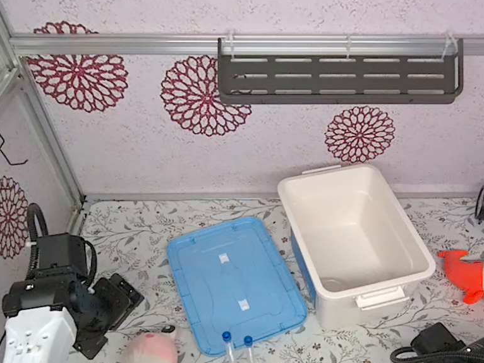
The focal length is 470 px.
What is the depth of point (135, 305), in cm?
74.7
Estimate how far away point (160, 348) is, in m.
0.877
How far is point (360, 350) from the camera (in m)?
0.964
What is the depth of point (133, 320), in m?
1.009
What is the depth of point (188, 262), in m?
1.098
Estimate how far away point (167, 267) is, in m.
1.090
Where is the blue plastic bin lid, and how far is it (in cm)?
(233, 287), 103.5 cm
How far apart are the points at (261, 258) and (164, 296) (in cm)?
23.7
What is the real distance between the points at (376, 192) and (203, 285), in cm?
46.6
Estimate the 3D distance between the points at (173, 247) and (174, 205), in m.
0.144
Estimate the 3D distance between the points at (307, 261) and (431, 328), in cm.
26.0
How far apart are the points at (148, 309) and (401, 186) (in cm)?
73.3
